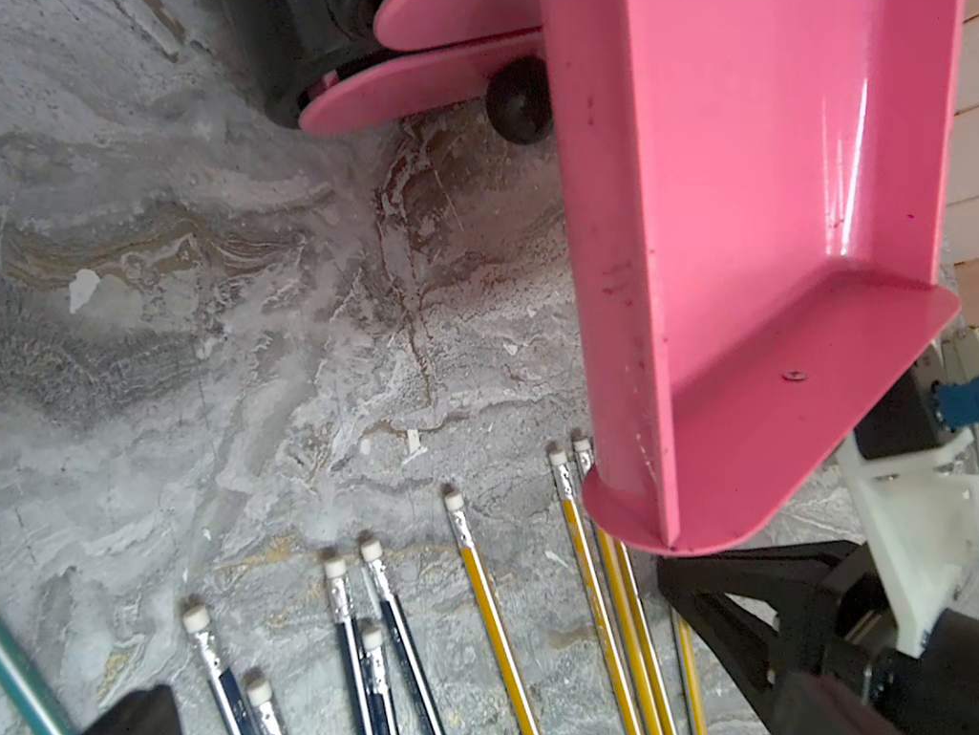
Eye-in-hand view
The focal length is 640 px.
The lateral offset of the pencils @ (373, 701) from the gripper fingertips is 1.4 inches to the left.
Along the camera's viewing axis, the pencils @ (373, 701) is 8.6 inches out.
